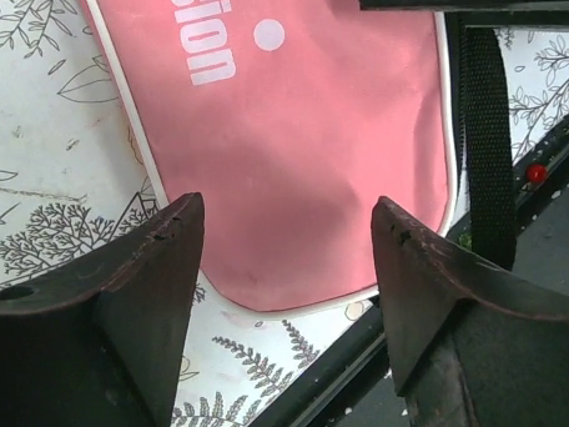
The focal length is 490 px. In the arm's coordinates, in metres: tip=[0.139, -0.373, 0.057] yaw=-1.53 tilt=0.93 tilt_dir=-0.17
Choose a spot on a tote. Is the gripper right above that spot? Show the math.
Tote: at (280, 101)
Spot straight below the gripper: (274, 203)
Gap right in the image ~ 0.000 m
Gap up in the image ~ 0.034 m
Image right, in the arm's axes = (cos(yaw), sin(yaw)) = (cos(-1.53), sin(-1.53)) = (0.041, -0.999)
Image up, in the arm's axes = (-sin(yaw), cos(yaw)) = (0.999, 0.041)
Move = gap right * image right + gap up * image up = 0.000 * (0.041, -0.999) + 0.034 * (0.999, 0.041) = (0.034, 0.001) m
New position = tip + move = (0.139, -0.373) + (0.034, 0.001) = (0.173, -0.372) m
Length of the move = sqrt(0.034**2 + 0.001**2) = 0.034 m
Lined up (within 0.02 m)? 0.034 >= 0.02, so no
